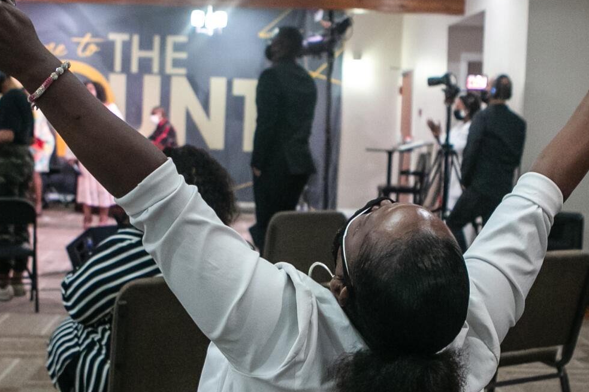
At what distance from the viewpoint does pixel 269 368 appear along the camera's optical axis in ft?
3.49

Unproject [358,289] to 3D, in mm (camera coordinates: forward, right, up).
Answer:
(1084, 76, -112)

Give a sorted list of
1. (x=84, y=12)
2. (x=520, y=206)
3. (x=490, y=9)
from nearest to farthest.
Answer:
1. (x=520, y=206)
2. (x=490, y=9)
3. (x=84, y=12)

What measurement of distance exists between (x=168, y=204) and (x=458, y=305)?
1.16 ft

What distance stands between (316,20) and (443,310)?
415 inches

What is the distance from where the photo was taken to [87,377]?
2.58 m

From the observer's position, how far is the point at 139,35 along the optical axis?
38.2 ft

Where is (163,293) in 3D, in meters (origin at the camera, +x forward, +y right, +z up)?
(2.27, -0.33, -0.25)

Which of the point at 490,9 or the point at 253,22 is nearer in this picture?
the point at 490,9

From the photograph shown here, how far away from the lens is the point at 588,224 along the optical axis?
6.80 metres

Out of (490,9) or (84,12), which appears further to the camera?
(84,12)

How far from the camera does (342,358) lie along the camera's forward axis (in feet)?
3.56

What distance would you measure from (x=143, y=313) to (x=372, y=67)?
1022cm

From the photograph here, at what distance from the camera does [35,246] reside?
18.0 feet

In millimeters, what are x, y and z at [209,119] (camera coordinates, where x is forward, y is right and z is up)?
(11737, -1088, 974)

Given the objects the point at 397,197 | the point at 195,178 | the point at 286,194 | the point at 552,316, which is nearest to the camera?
the point at 195,178

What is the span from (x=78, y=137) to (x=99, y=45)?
11.0 m

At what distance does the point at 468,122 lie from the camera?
781 cm

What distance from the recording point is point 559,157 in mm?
1344

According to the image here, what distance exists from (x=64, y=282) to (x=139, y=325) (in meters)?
0.51

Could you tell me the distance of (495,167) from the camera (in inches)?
236

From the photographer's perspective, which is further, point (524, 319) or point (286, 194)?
point (286, 194)

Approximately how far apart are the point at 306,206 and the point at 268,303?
9.24 m
